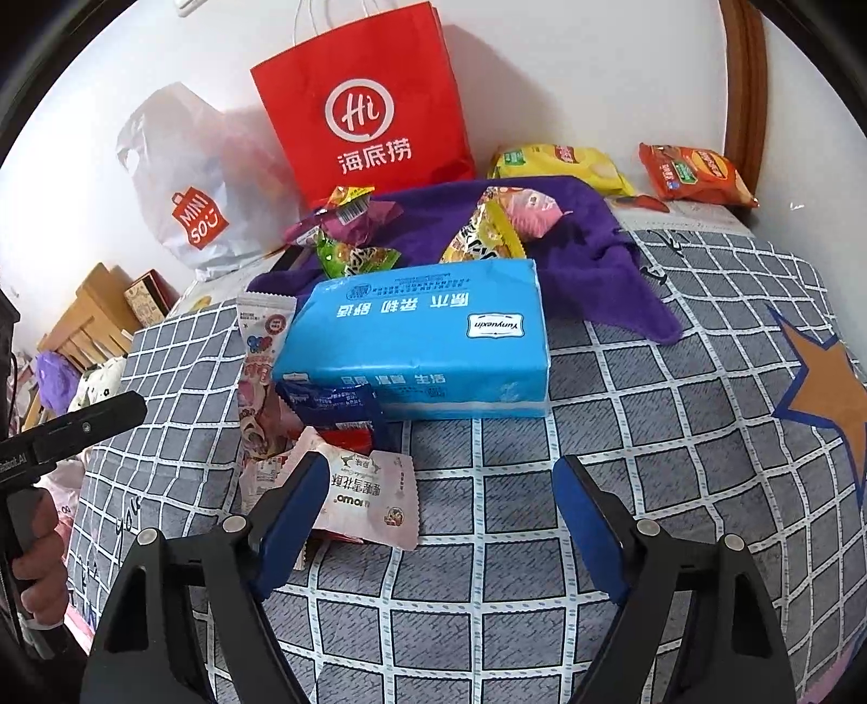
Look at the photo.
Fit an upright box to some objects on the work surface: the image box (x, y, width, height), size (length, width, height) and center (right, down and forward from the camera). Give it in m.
1. blue tissue pack: [273, 259, 276, 161]; [0.147, 0.077, 0.058]; [-0.011, -0.002, 0.200] m

